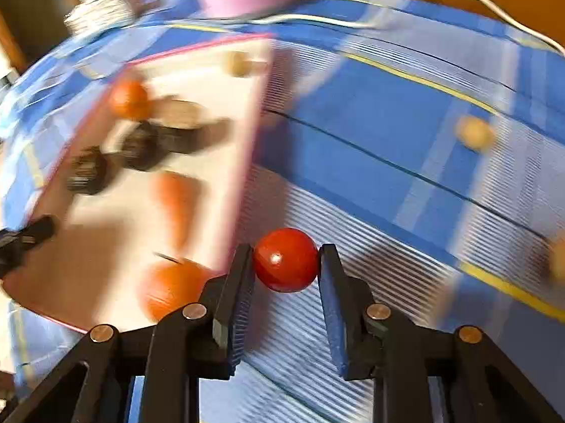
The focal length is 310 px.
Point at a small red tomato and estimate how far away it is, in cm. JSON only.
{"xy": [286, 259], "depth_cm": 11.0}
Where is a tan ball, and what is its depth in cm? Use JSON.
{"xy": [473, 132], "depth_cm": 19.4}
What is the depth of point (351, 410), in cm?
11.2
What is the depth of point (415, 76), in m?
0.269
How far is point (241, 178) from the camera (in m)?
0.180
